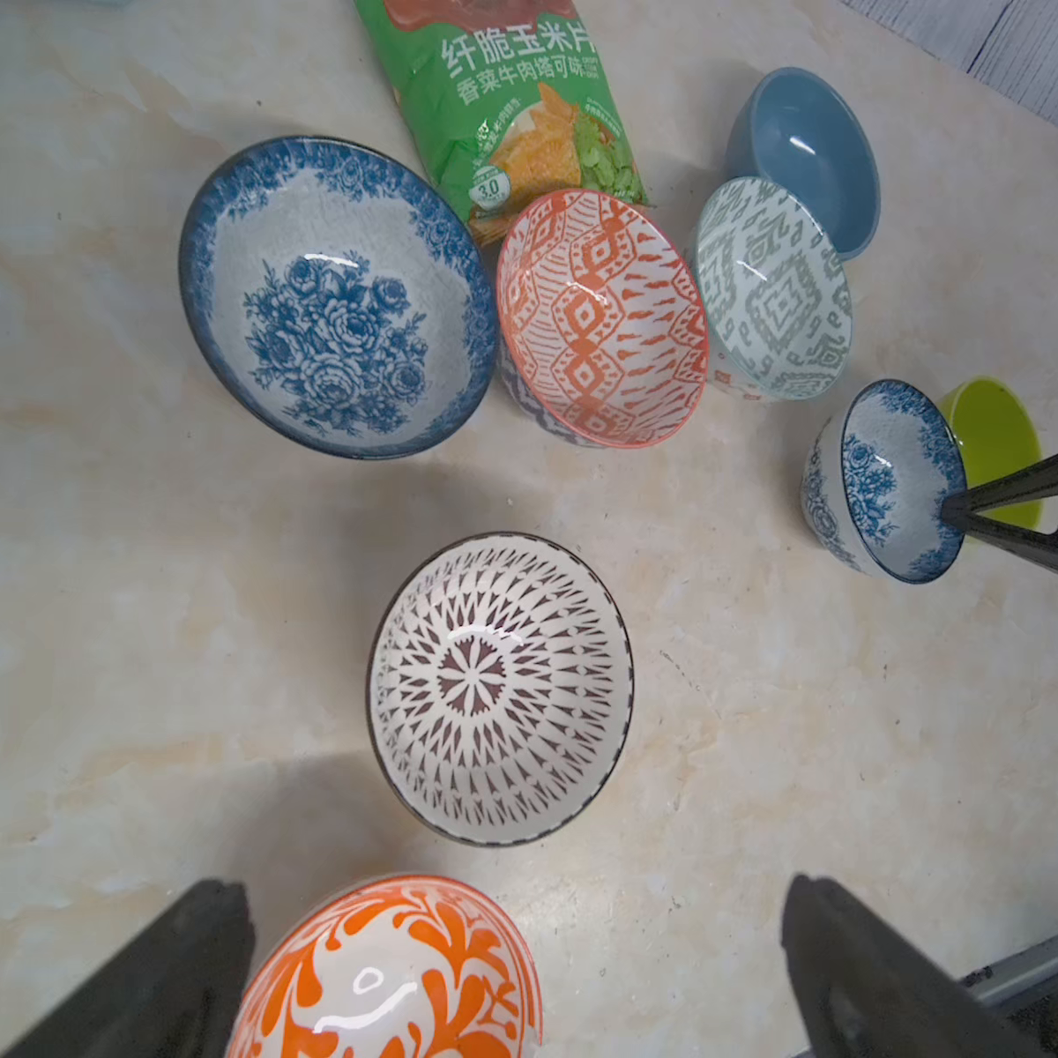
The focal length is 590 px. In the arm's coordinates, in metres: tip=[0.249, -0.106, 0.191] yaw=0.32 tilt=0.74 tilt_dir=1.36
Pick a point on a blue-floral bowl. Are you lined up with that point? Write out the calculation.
Blue-floral bowl: pixel (882, 476)
Going straight down, the gripper lands at: (315, 736)
Offset right in the picture: about 0.339 m
Offset up in the picture: about 0.137 m
Picture right, in the arm's axes = (cos(yaw), sin(yaw)) = (cos(0.32), sin(0.32)) = (0.949, 0.315)
Picture up, in the arm's axes = (-sin(yaw), cos(yaw)) = (-0.315, 0.949)
Move = offset right * picture right + offset up * picture up = 0.339 * (0.949, 0.315) + 0.137 * (-0.315, 0.949) = (0.279, 0.237) m
Target = tip + move = (0.249, -0.106) + (0.279, 0.237) = (0.528, 0.131) m
Length of the move = sqrt(0.279^2 + 0.237^2) = 0.366 m
Lined up (within 0.02 m)? 0.366 >= 0.02, so no
